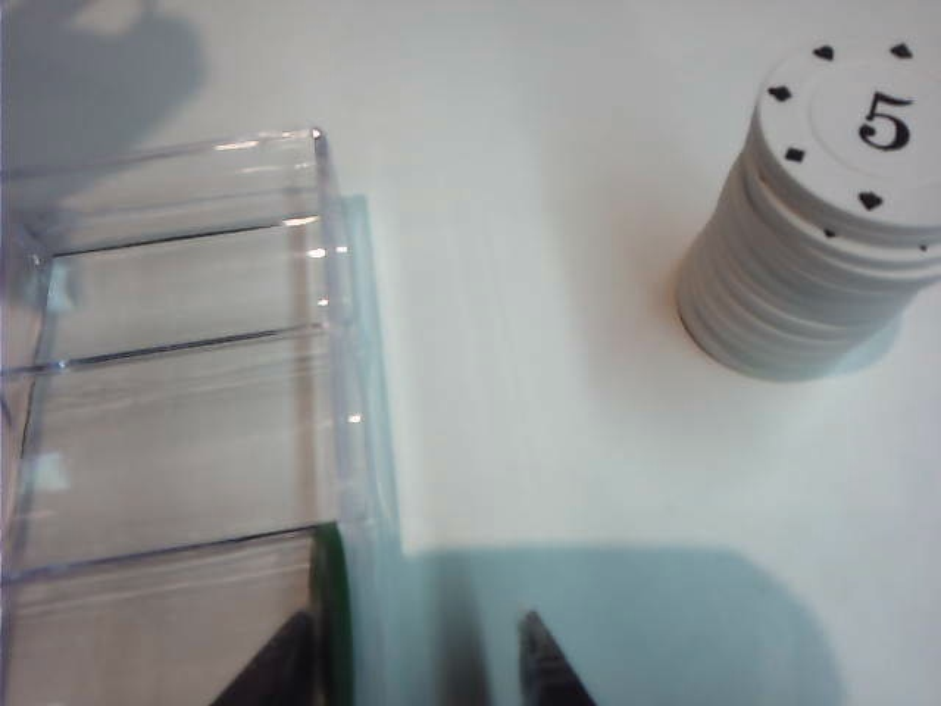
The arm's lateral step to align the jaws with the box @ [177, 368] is 59 millimetres to the left.
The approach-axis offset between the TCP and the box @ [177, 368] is 60 millimetres.
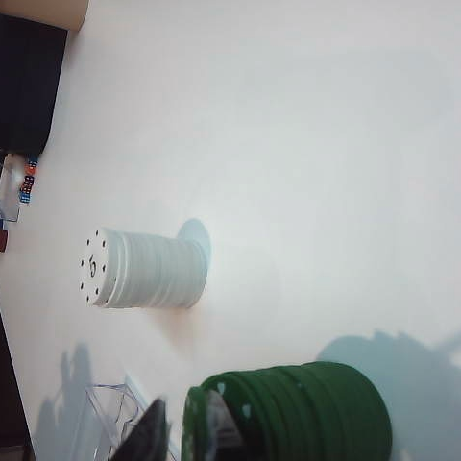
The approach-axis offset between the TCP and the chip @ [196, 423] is 16 millimetres.
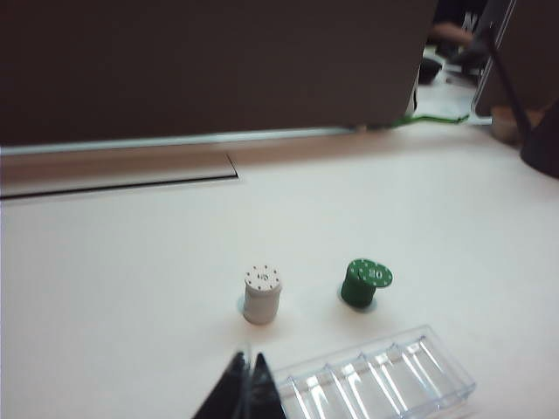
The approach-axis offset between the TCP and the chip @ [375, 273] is 294 millimetres.
